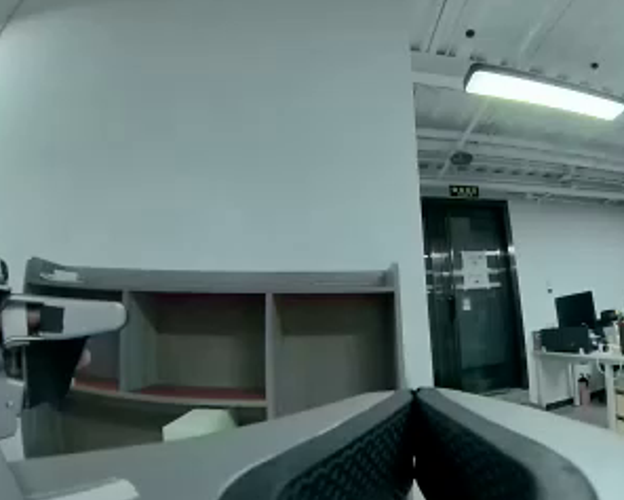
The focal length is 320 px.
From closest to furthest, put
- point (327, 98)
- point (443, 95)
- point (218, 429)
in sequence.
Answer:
point (218, 429)
point (327, 98)
point (443, 95)

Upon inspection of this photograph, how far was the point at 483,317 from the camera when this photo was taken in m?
3.282

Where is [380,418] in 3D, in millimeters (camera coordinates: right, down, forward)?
(18, 52, 90)

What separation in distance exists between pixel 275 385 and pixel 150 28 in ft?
4.103

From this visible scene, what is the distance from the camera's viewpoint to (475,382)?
311.6 cm

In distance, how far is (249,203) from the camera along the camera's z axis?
2.740 ft

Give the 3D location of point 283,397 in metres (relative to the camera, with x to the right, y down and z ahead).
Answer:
(-0.073, 0.318, 0.681)

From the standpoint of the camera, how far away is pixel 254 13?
1.027 metres

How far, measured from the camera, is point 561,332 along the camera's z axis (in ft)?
8.573

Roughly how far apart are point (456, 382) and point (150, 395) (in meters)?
3.376

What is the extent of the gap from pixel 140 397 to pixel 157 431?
147 mm

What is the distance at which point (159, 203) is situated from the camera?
849 mm

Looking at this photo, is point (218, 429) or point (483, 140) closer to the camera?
point (218, 429)

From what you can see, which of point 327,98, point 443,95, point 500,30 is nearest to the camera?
point 327,98

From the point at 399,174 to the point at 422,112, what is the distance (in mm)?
2030

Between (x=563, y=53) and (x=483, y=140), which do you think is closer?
(x=563, y=53)

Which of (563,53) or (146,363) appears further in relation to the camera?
(563,53)

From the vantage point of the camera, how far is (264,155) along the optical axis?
868 mm

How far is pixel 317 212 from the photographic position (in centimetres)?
81.9

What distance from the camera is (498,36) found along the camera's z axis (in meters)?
1.621

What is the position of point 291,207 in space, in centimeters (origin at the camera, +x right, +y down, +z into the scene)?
(-5.3, -10.6, 82.6)

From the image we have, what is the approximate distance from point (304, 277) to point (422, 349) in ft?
1.090

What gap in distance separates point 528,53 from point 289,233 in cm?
224.2
